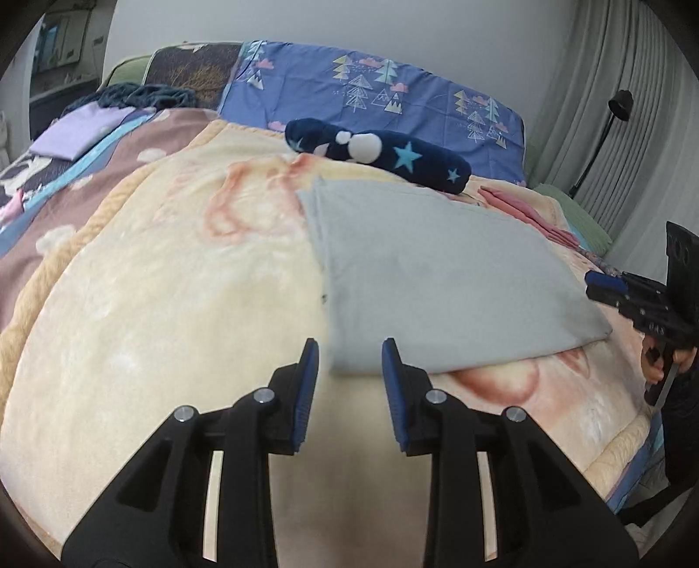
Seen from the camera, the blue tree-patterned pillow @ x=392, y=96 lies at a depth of 97.2 centimetres.
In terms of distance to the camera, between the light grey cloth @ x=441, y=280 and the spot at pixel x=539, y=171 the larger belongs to the spot at pixel x=539, y=171.
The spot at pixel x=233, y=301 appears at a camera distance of 17.7 centimetres.
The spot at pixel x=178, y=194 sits 28.3 centimetres from the camera.
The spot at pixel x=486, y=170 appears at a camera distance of 110.4 centimetres.
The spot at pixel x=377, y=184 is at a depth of 38.1 centimetres.
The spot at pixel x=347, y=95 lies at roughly 94.1 centimetres from the camera.
